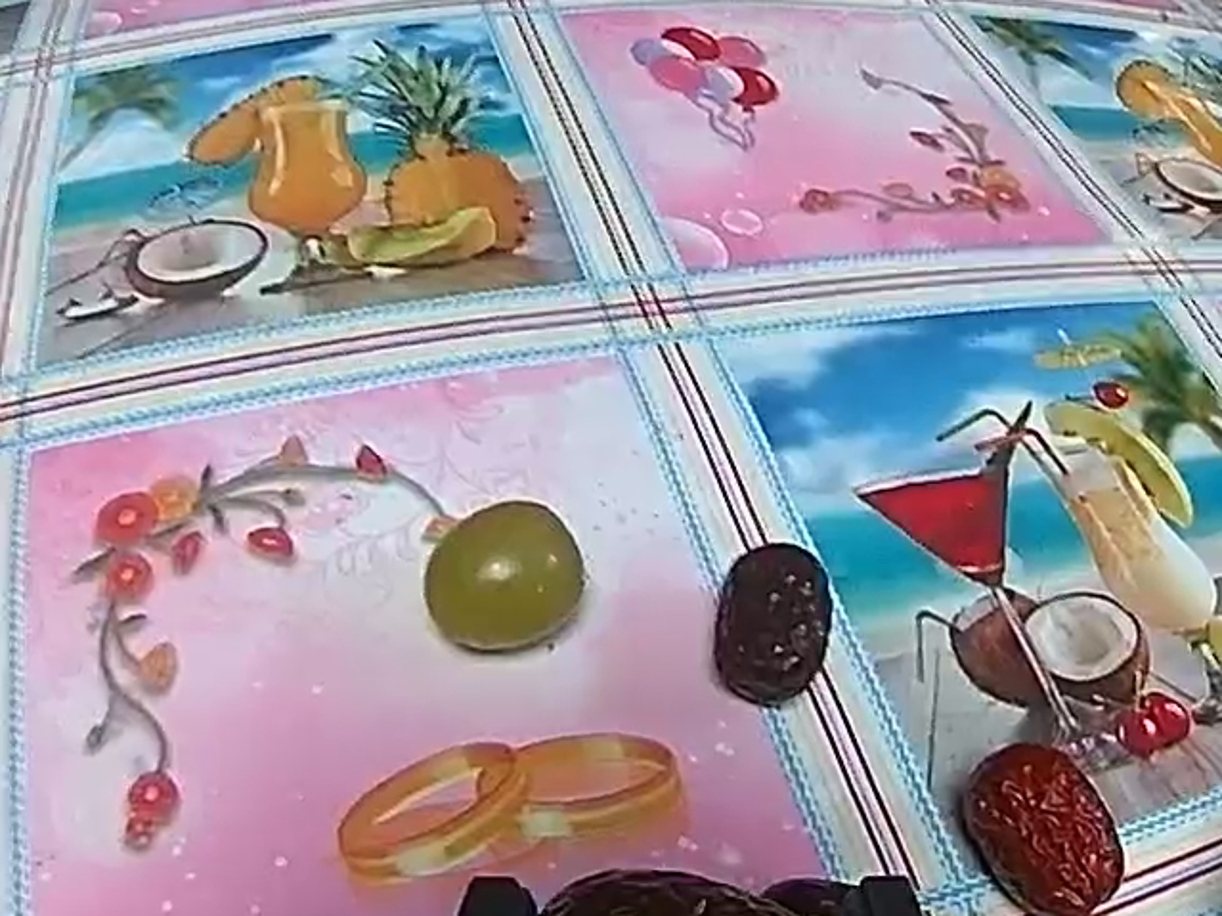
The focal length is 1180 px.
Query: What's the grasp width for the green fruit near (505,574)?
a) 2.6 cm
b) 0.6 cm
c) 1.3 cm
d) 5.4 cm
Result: a
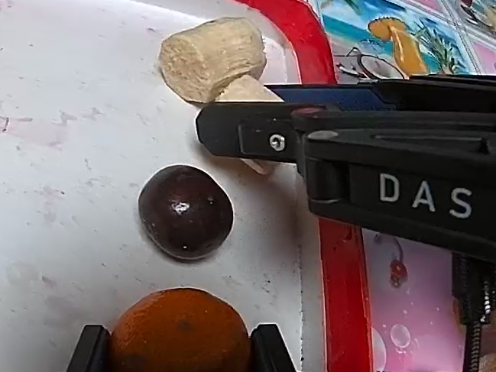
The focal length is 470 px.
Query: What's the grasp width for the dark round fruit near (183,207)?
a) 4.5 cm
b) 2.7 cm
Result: b
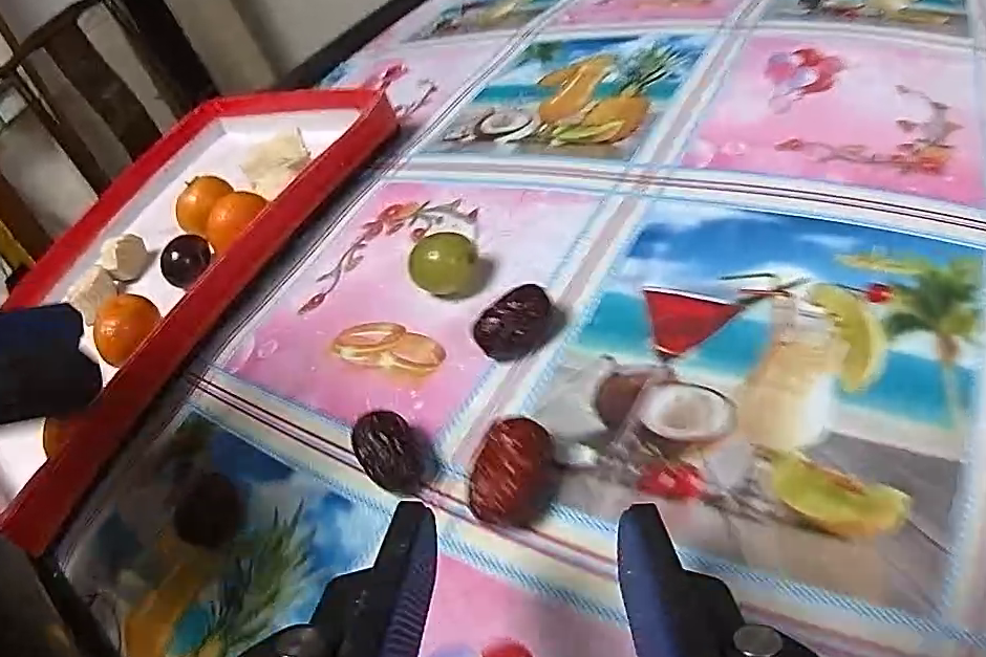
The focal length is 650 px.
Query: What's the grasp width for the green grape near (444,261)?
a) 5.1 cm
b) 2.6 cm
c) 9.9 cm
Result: b
